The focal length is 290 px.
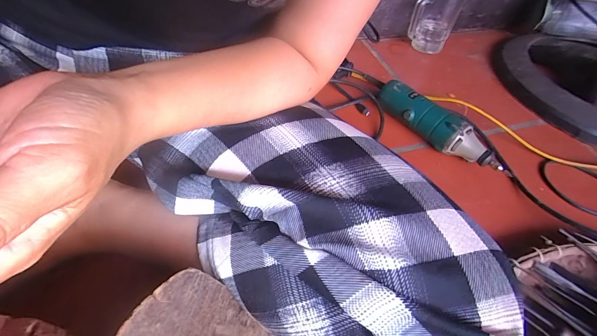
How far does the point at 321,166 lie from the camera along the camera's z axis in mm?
218

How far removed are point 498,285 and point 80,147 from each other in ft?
0.75

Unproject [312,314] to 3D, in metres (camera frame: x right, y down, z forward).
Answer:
(0.009, 0.096, 0.188)

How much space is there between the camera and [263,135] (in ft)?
0.80

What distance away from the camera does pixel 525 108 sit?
0.51 m

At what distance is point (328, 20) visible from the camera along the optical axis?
0.25m

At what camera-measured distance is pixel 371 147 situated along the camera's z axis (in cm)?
24.1

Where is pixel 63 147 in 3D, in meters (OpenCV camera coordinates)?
(-0.084, -0.007, 0.103)

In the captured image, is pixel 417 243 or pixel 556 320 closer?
pixel 417 243

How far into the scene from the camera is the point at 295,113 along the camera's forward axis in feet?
0.87

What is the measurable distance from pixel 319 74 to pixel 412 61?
1.502 ft

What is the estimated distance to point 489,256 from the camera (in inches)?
7.35

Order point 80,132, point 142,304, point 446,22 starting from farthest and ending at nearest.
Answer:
point 446,22 → point 142,304 → point 80,132

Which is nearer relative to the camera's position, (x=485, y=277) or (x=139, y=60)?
(x=485, y=277)

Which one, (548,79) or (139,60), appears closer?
(139,60)

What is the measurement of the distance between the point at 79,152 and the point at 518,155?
0.57 meters

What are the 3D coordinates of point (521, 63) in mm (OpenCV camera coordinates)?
(420, -197, 535)

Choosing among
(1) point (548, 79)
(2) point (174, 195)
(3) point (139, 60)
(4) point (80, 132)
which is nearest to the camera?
(4) point (80, 132)

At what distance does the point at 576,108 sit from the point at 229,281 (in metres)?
0.59

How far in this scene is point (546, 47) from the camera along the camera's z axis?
1.940 ft

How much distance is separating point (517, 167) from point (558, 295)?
22.7cm

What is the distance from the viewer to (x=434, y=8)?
1.899 feet

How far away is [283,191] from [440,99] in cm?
40.2
